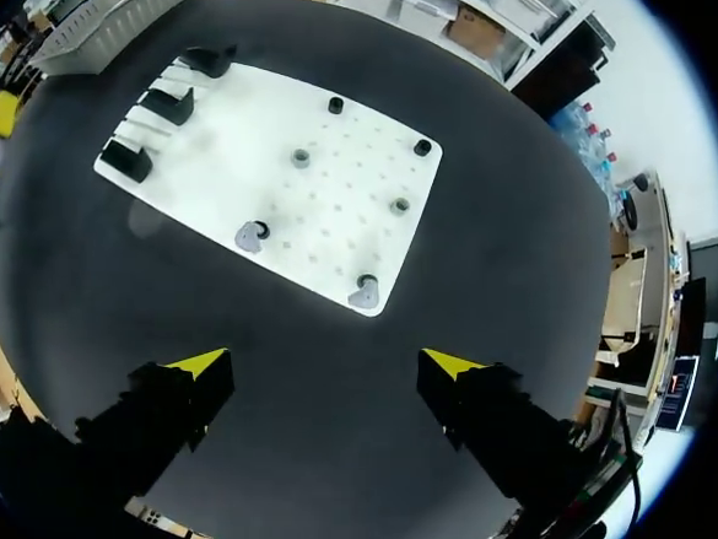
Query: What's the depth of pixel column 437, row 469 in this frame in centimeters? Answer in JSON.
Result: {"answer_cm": 19.1}
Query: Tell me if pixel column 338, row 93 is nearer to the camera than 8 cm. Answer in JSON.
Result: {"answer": false}
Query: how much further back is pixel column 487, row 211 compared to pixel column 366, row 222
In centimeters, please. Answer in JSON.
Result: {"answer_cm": 3.1}
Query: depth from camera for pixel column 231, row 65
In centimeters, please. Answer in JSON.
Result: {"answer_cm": 16.9}
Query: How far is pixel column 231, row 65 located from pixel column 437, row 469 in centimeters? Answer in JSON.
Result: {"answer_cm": 44.2}
